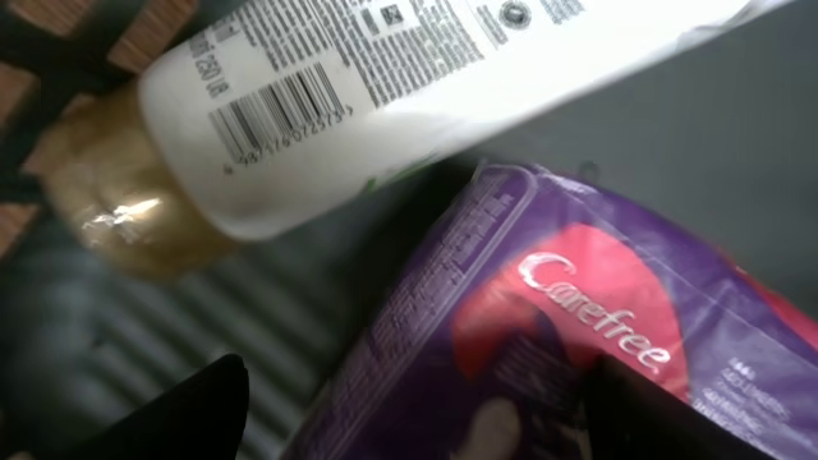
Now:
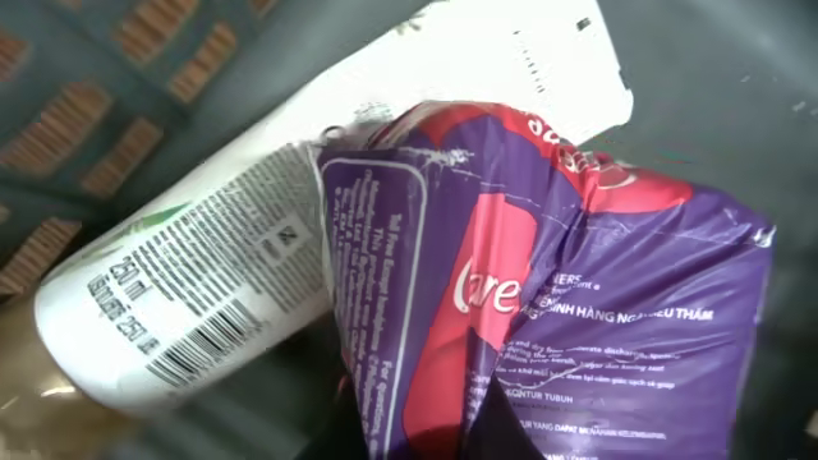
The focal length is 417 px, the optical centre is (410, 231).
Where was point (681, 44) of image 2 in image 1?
out of view
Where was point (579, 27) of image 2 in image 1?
out of view
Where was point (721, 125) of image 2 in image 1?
out of view
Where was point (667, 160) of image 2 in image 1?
out of view
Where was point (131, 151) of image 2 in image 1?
out of view
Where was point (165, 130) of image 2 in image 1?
out of view
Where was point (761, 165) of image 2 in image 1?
out of view
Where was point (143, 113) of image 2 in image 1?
out of view
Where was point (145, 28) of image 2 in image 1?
out of view
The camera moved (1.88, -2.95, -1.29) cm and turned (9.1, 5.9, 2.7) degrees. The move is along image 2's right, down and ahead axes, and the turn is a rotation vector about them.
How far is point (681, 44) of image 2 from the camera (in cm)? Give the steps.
In image 1: out of view, so can't triangulate
Depth ~ 16.7 cm
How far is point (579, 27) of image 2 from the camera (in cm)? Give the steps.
In image 1: out of view, so can't triangulate
Depth ~ 14.7 cm
